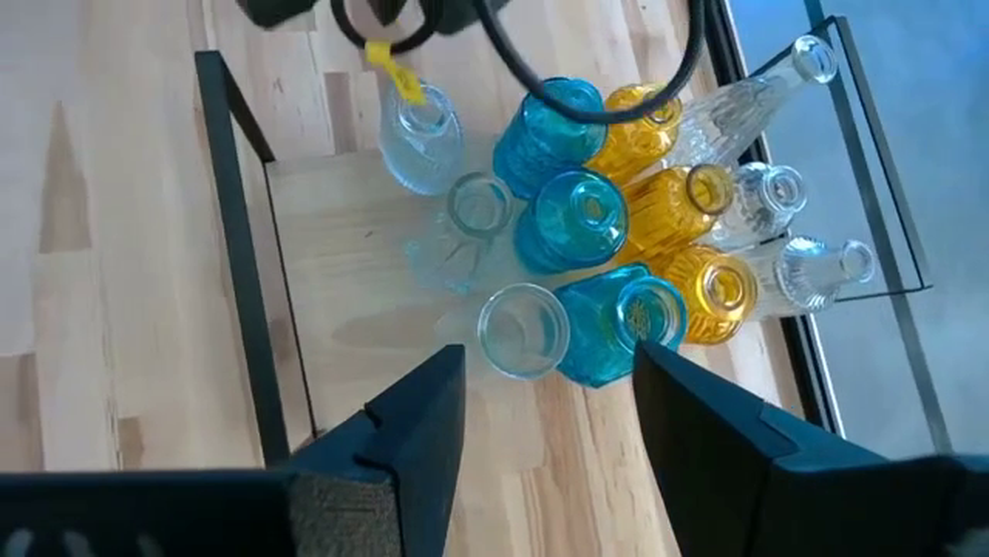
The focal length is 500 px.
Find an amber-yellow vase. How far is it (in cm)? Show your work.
Pixel: (713, 277)
Endpoints: (689, 246), (732, 334)
Span in pixels = √((732 − 689)² + (334 − 246)²) = 98 px
Physical span ≈ 6.6 cm
Distance = focal length × physical span ÷ span in pixels = 500 × 6.6 ÷ 98 = 33.7 cm
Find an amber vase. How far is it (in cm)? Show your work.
Pixel: (677, 200)
Endpoints: (659, 173), (681, 247)
Span in pixels = √((681 − 659)² + (247 − 173)²) = 77 px
Physical span ≈ 5.4 cm
Distance = focal length × physical span ÷ span in pixels = 500 × 5.4 ÷ 77 = 35.1 cm
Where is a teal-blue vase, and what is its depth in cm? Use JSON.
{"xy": [623, 304], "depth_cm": 28.1}
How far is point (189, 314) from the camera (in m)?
0.38
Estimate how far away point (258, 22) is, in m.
0.23
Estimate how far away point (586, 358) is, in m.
0.30
